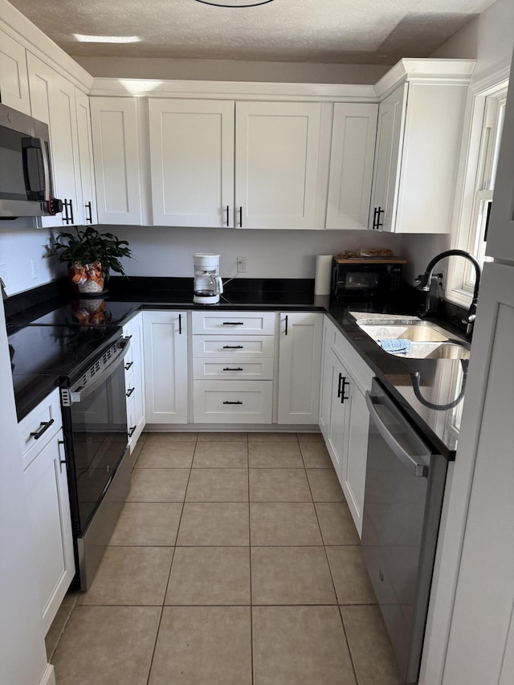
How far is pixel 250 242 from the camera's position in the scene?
11.4 feet

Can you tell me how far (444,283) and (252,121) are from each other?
5.07 feet

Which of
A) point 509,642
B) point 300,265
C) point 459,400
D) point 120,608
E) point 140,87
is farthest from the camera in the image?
point 300,265

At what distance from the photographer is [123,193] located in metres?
3.08

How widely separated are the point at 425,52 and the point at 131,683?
3562mm

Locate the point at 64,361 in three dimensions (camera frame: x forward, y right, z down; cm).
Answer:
(178, -72, 7)

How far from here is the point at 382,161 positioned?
2846mm

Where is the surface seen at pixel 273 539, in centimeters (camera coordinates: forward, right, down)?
(222, 8, 92)

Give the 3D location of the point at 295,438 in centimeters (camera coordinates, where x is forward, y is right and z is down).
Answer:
(324, 26, 66)

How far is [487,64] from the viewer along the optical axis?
231 centimetres

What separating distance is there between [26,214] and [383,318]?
1.87m

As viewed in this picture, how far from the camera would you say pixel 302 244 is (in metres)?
3.49

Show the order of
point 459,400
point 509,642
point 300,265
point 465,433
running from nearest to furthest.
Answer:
1. point 509,642
2. point 465,433
3. point 459,400
4. point 300,265

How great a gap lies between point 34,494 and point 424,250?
8.59 ft

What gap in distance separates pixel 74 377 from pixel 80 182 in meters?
1.62

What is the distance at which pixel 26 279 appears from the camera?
2.71 metres

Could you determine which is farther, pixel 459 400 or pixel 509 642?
pixel 459 400

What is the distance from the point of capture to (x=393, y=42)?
9.15 ft

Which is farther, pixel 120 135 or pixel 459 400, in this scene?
pixel 120 135

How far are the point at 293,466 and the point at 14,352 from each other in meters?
1.70

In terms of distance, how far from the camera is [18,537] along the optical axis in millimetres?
1244

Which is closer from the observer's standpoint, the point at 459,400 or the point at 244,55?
the point at 459,400

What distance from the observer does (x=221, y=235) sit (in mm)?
3477
